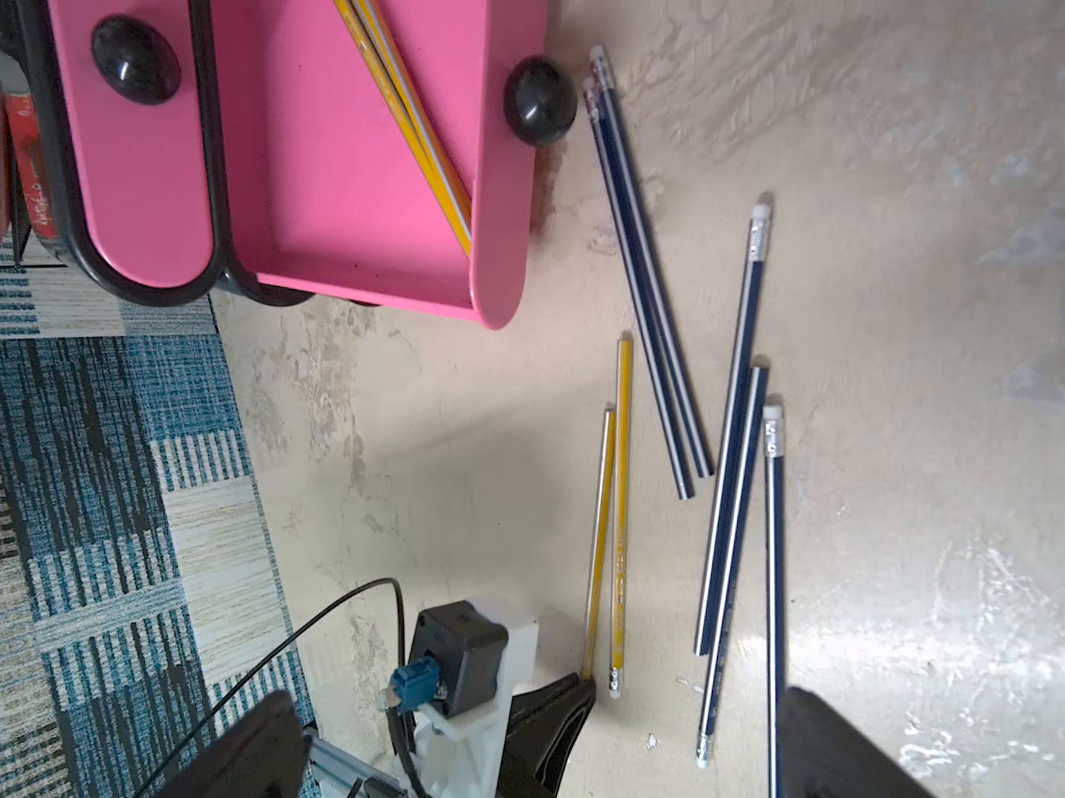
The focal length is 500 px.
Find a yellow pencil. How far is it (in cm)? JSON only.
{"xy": [623, 347], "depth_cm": 25.0}
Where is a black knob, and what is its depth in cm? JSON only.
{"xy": [539, 97], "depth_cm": 20.3}
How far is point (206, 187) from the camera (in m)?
0.259
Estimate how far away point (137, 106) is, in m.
0.230
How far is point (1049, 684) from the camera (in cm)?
16.2
